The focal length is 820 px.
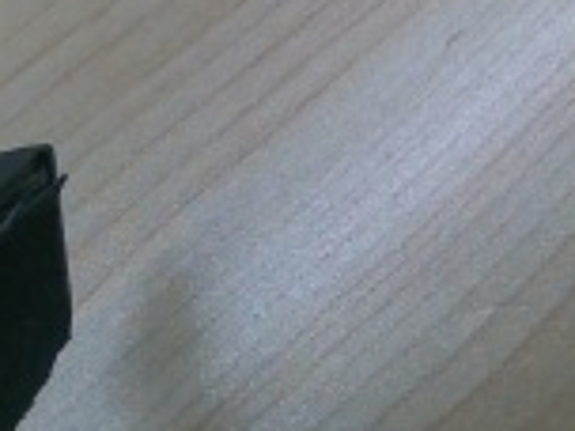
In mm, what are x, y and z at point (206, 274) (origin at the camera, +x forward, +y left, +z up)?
(127, 12, -9)

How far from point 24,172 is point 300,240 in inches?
2.01

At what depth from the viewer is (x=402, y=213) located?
0.415 feet

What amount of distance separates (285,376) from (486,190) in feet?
0.135

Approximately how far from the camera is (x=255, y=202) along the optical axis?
129mm

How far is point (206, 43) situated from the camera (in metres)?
0.136

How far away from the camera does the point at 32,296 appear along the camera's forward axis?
0.085m

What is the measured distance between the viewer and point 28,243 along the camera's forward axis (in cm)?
8.4

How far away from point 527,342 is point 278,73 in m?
0.057

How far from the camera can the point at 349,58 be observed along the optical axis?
0.133m

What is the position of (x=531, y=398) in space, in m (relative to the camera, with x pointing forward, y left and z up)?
(0.118, -0.035, -0.026)

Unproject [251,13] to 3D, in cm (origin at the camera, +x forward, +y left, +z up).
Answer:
(13.7, 0.6, 3.4)

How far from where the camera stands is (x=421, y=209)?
0.414 feet

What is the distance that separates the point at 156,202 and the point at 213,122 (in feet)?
0.051

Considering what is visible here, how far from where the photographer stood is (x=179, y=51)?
13.6 centimetres

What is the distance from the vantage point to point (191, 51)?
0.136m

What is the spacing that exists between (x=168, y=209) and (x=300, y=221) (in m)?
0.021

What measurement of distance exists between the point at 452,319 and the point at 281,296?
0.025 m
